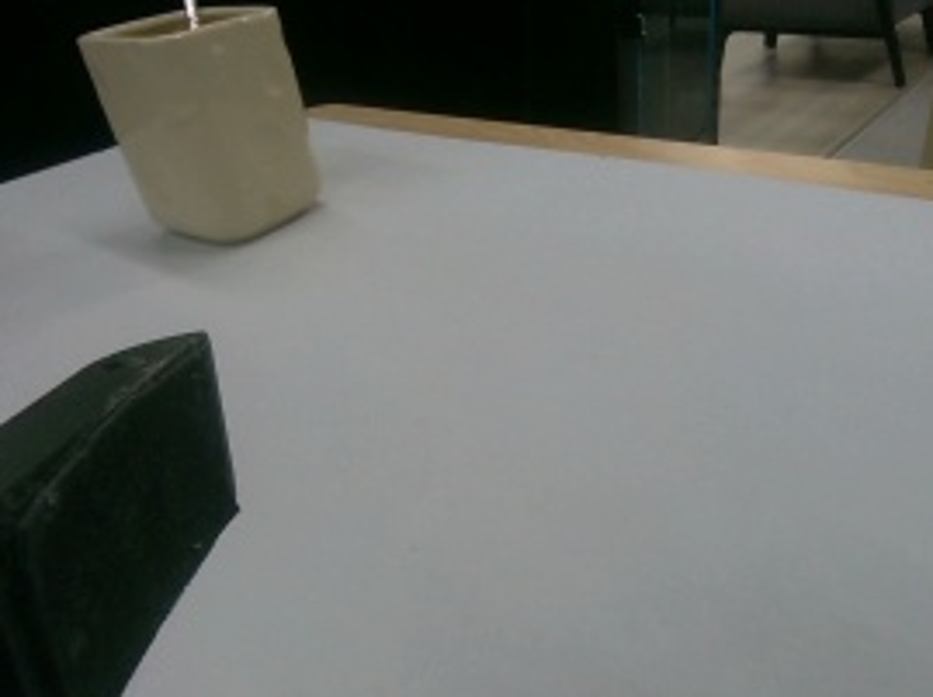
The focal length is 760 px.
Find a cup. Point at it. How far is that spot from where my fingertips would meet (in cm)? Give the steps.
Where the fingertips would meet: pixel (603, 421), depth ≈ 11.2 cm
Cup: pixel (195, 84), depth ≈ 36.5 cm
Forward = object depth − fingertip depth = 36.5 − 11.2 = 25.3 cm
Right of the fingertips ≈ -17.8 cm
Down from the fingertips ≈ -14.9 cm
Total distance = √(forward² + right² + down²) = √(25.3² + (-17.8)² + (-14.9)²) = 34.3 cm
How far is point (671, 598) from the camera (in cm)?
19.2
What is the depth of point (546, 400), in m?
0.269
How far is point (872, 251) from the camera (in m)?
0.335
